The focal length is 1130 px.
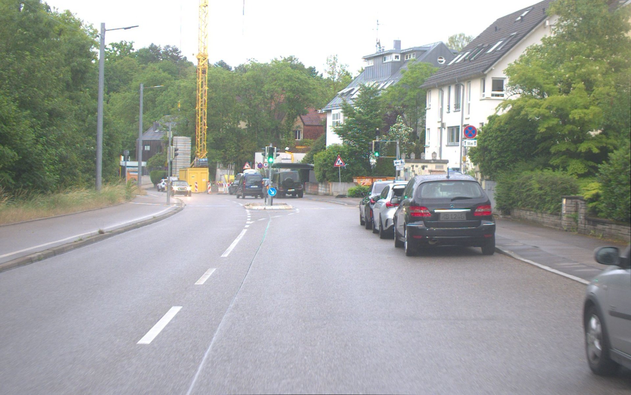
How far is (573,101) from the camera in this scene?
34.0m

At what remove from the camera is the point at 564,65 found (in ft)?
124

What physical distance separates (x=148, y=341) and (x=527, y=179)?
86.0ft

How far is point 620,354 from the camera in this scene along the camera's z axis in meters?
8.36

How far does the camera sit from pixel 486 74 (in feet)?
232

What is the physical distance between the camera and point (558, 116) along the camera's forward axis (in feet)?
113

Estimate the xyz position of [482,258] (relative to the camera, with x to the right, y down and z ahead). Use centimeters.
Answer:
(327, 125, 2175)

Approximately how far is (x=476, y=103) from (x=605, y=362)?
65.9 m

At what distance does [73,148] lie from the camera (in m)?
47.1

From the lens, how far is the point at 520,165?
3814cm

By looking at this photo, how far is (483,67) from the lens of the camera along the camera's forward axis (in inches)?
2858

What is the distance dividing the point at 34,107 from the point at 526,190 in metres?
22.0

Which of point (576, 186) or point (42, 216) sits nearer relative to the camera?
point (576, 186)

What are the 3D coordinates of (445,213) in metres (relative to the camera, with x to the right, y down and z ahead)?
(2.55, 0.38, 21.78)

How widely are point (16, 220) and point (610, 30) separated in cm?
1980

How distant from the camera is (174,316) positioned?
12.9 m

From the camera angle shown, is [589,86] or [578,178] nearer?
[578,178]

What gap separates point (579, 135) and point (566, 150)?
0.97 m

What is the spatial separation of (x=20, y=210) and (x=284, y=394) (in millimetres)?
26433

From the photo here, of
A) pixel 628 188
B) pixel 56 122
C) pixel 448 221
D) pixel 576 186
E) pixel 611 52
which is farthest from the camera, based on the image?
pixel 56 122

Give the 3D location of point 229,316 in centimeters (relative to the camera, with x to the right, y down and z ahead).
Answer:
(-95, 139, 1283)

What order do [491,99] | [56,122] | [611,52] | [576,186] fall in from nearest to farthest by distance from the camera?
[576,186], [611,52], [56,122], [491,99]

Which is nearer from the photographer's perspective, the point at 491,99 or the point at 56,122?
the point at 56,122
